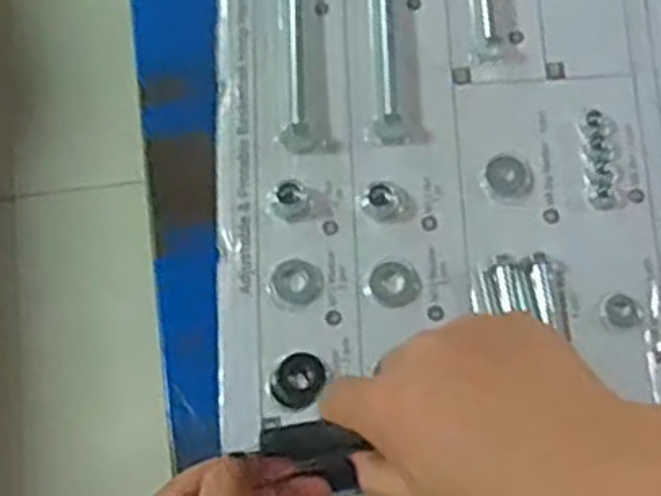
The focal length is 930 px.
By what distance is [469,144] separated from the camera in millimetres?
534

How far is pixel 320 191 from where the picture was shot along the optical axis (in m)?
0.523

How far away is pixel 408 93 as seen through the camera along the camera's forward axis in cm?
54.7

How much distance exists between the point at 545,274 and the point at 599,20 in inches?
6.58

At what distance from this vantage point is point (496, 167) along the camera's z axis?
1.722ft

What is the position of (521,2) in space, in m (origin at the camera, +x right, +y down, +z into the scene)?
(0.110, -0.140, 0.571)

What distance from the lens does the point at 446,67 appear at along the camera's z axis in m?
0.554

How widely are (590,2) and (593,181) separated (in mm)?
118

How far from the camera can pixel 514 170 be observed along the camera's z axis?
0.524 meters

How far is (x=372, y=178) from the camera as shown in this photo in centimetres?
52.8

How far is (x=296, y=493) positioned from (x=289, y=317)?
0.093 meters

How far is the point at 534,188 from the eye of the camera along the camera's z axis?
1.713ft

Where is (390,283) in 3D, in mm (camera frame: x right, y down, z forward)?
(32, 20, 499)

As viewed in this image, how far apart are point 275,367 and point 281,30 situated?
0.677ft

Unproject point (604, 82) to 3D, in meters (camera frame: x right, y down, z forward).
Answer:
(0.154, -0.091, 0.549)

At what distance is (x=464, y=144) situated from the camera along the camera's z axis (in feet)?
1.751

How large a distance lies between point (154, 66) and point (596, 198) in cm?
28.0

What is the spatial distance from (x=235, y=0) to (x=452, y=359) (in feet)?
1.046
